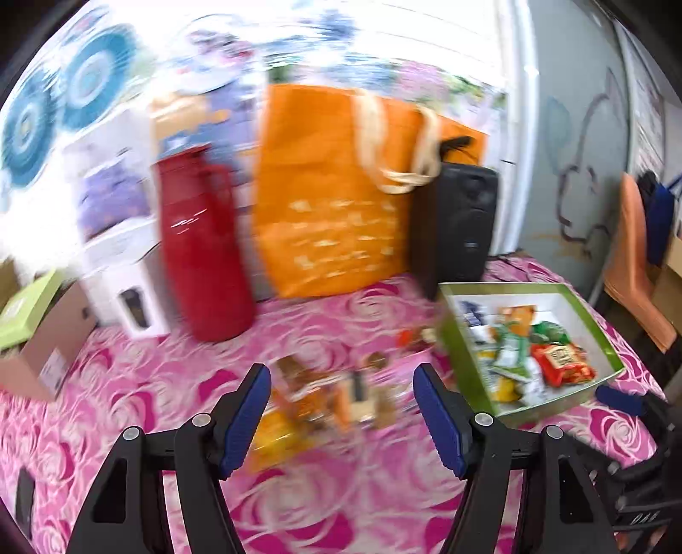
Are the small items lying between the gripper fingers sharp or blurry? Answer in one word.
Blurry
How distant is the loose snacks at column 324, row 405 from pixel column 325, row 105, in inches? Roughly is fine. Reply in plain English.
Looks like 14 inches.
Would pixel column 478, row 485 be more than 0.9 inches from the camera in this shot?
Yes.
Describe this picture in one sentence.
Two black gripper fingers with blue pads reach over a table with a pink rose-patterned cloth, which holds scattered wrapped snacks, a green-edged box of packets, a red jug, an orange tote bag and a black speaker.
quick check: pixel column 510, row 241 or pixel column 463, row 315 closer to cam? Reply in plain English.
I'd say pixel column 463, row 315.
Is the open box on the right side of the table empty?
No, it has several colourful packets in it.
